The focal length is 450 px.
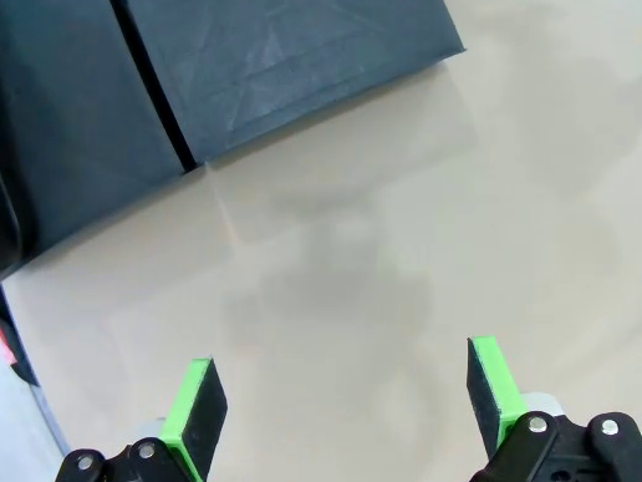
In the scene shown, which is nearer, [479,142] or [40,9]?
[40,9]

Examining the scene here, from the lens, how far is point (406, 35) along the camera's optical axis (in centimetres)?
29.5

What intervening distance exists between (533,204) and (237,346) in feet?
0.923

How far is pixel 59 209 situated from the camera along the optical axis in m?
0.306

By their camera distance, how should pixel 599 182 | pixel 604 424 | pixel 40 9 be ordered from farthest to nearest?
pixel 599 182 → pixel 40 9 → pixel 604 424

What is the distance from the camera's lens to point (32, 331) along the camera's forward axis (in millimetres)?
382

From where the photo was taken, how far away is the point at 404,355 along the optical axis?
1.199 ft

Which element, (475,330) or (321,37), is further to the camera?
(475,330)

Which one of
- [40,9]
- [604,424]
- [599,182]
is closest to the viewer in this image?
[604,424]

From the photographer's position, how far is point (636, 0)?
0.350 meters

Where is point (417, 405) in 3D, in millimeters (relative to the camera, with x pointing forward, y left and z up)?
(365, -82, -141)

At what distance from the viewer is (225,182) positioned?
0.371m

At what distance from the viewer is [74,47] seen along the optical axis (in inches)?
10.98

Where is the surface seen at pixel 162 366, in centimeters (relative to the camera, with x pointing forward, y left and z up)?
(37.5, 14.1, -11.2)

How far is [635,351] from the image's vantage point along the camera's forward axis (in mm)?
354

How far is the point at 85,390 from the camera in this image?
0.380 m

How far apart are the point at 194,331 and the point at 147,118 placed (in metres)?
0.182

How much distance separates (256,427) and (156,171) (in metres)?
0.231

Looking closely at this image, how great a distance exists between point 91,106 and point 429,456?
39.8cm

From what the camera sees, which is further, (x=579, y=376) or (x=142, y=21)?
(x=579, y=376)

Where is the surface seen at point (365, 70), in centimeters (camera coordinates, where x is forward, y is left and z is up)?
(30.0, -3.0, 11.9)

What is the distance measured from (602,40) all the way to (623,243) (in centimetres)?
20.1

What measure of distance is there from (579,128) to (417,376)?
10.47 inches
